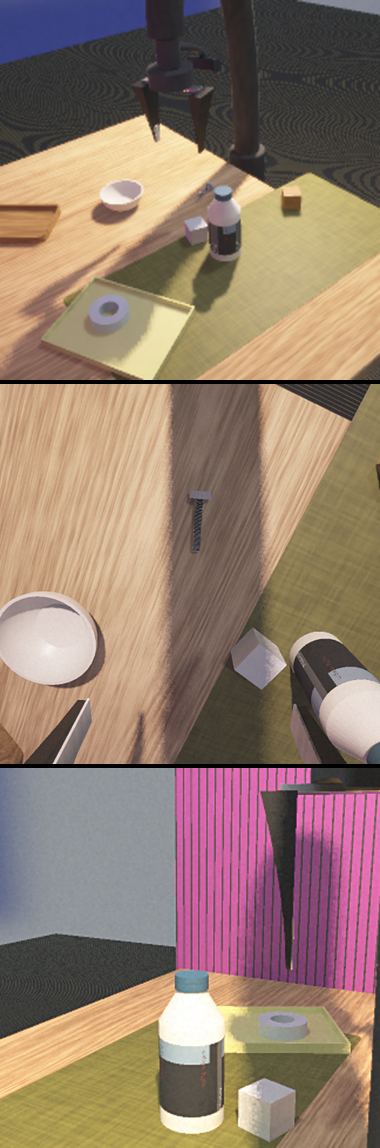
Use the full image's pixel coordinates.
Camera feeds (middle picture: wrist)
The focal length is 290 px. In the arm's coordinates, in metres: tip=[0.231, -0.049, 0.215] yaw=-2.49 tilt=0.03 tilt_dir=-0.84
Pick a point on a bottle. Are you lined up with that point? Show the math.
Bottle: at (351, 701)
Going straight down, the gripper lands at: (196, 597)
Offset right in the image: about 0.115 m
Offset up in the image: about -0.042 m
Image right, in the arm's axes = (cos(yaw), sin(yaw)) = (cos(-2.49), sin(-2.49)) = (-0.795, -0.606)
Image up, in the arm's axes = (-sin(yaw), cos(yaw)) = (0.606, -0.795)
Move = offset right * image right + offset up * image up = 0.115 * (-0.795, -0.606) + (-0.042) * (0.606, -0.795) = (-0.117, -0.036) m
Target = tip + move = (0.231, -0.049) + (-0.117, -0.036) = (0.114, -0.085) m
Distance to move = sqrt((-0.117)^2 + (-0.036)^2) = 0.122 m
Lined up (within 0.02 m)? 0.122 >= 0.02, so no
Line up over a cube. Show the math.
Cube: at (257, 659)
Going straight down, the gripper lands at: (196, 597)
Offset right in the image: about 0.060 m
Offset up in the image: about -0.047 m
Image right, in the arm's axes = (cos(yaw), sin(yaw)) = (cos(-2.49), sin(-2.49)) = (-0.795, -0.606)
Image up, in the arm's axes = (-sin(yaw), cos(yaw)) = (0.606, -0.795)
Move = offset right * image right + offset up * image up = 0.060 * (-0.795, -0.606) + (-0.047) * (0.606, -0.795) = (-0.076, 0.001) m
Target = tip + move = (0.231, -0.049) + (-0.076, 0.001) = (0.155, -0.048) m
Distance to move = sqrt((-0.076)^2 + 0.001^2) = 0.076 m
Lined up to begin with (within 0.02 m)? 0.076 >= 0.02, so no
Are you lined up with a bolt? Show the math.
Bolt: at (199, 516)
Going straight down, the gripper lands at: (196, 597)
Offset right in the image: about 0.000 m
Offset up in the image: about 0.082 m
Image right, in the arm's axes = (cos(yaw), sin(yaw)) = (cos(-2.49), sin(-2.49)) = (-0.795, -0.606)
Image up, in the arm's axes = (-sin(yaw), cos(yaw)) = (0.606, -0.795)
Move = offset right * image right + offset up * image up = 0.000 * (-0.795, -0.606) + 0.082 * (0.606, -0.795) = (0.050, -0.065) m
Target = tip + move = (0.231, -0.049) + (0.050, -0.065) = (0.281, -0.114) m
Distance to move = sqrt(0.050^2 + (-0.065)^2) = 0.082 m
Lined up (within 0.02 m)? 0.082 >= 0.02, so no
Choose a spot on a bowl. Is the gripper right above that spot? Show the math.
Bowl: at (45, 637)
Going straight down, the gripper lands at: (196, 597)
Offset right in the image: about -0.157 m
Offset up in the image: about -0.049 m
Image right, in the arm's axes = (cos(yaw), sin(yaw)) = (cos(-2.49), sin(-2.49)) = (-0.795, -0.606)
Image up, in the arm's axes = (-sin(yaw), cos(yaw)) = (0.606, -0.795)
Move = offset right * image right + offset up * image up = -0.157 * (-0.795, -0.606) + (-0.049) * (0.606, -0.795) = (0.095, 0.134) m
Target = tip + move = (0.231, -0.049) + (0.095, 0.134) = (0.326, 0.085) m
Distance to move = sqrt(0.095^2 + 0.134^2) = 0.164 m
Lined up (within 0.02 m)? 0.164 >= 0.02, so no
